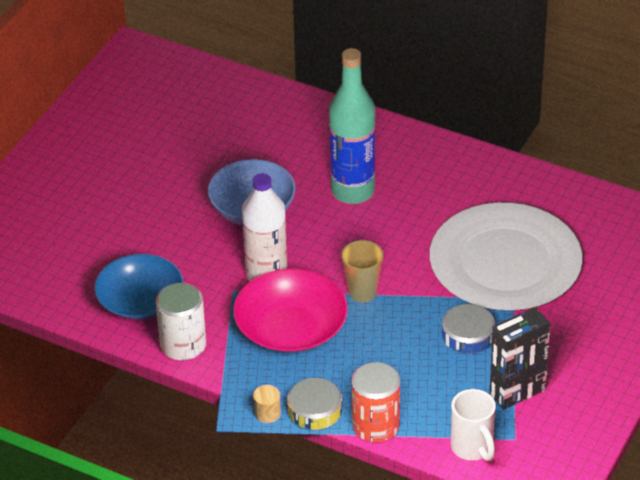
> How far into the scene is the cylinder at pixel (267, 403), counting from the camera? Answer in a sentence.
Seen from the camera, the cylinder at pixel (267, 403) lies at a depth of 363 centimeters.
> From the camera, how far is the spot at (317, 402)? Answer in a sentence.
The camera sees the spot at (317, 402) at a depth of 364 centimeters.
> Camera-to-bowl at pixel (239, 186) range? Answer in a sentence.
The estimated depth of the bowl at pixel (239, 186) from the camera is 402 centimeters.
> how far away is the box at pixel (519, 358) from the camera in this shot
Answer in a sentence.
The distance from the camera to the box at pixel (519, 358) is 360 centimeters.
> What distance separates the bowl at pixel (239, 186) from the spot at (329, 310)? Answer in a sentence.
The real-world distance between the bowl at pixel (239, 186) and the spot at (329, 310) is approximately 34 centimeters.
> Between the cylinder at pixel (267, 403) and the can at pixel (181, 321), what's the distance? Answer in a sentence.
Measured in 3D, the distance from the cylinder at pixel (267, 403) to the can at pixel (181, 321) is 19 centimeters.
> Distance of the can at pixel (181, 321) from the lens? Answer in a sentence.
The distance between the camera and the can at pixel (181, 321) comes out to 369 centimeters.
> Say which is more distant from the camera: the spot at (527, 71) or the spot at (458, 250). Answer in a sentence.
When the spot at (527, 71) and the spot at (458, 250) are compared by camera distance, the farther is the spot at (527, 71).
